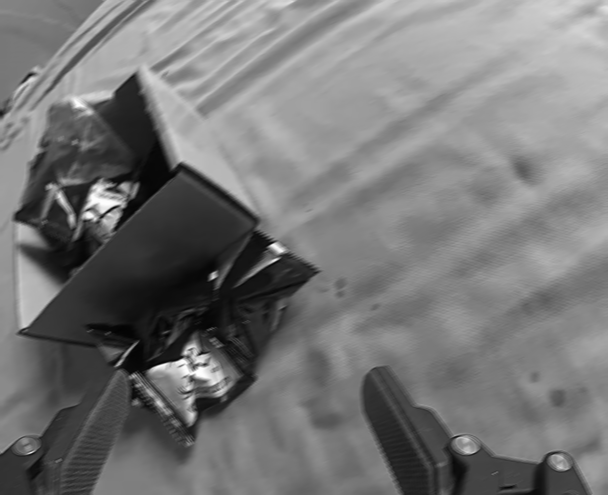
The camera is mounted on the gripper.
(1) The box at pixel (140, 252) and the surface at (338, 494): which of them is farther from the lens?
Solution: the box at pixel (140, 252)
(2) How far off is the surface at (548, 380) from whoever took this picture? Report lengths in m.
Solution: about 0.133 m
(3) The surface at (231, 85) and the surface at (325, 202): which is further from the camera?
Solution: the surface at (231, 85)
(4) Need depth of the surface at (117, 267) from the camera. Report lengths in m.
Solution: about 0.199 m
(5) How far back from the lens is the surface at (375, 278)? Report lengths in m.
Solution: about 0.191 m
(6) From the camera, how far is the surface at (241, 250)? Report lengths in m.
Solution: about 0.228 m
